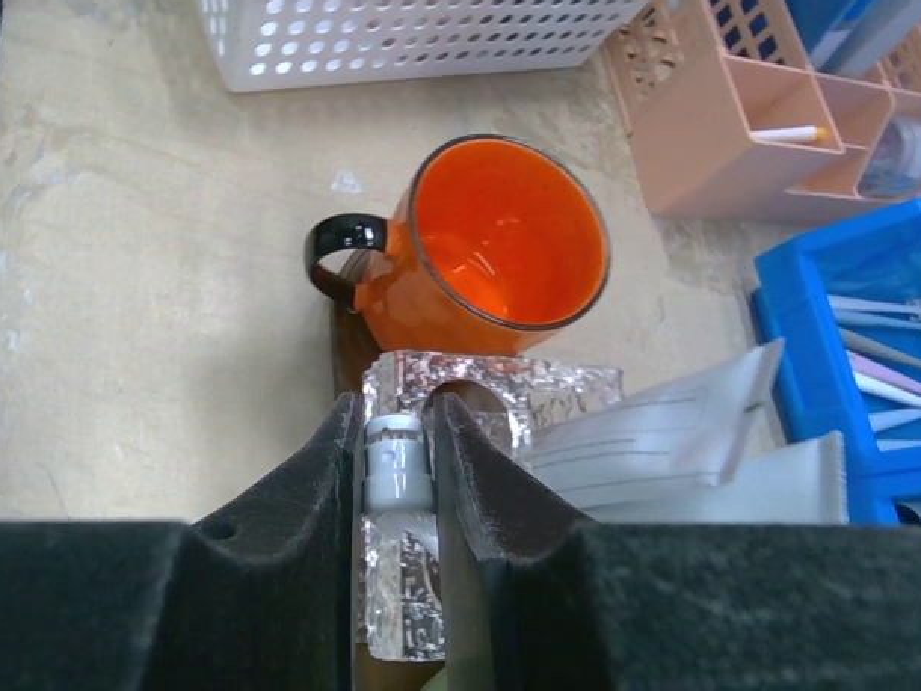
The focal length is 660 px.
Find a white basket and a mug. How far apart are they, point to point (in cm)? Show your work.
White basket: pixel (302, 33), depth ≈ 33.4 cm
Mug: pixel (489, 252), depth ≈ 33.0 cm
Offset in the image plane ≈ 14.7 cm
Depth offset = 33.4 - 33.0 = 0.4 cm
Total distance = √(offset in the image plane² + depth offset²) = √(14.7² + 0.4²) = 14.7 cm
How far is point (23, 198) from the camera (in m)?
0.308
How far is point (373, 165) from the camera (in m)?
0.387
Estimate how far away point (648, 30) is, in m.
0.453
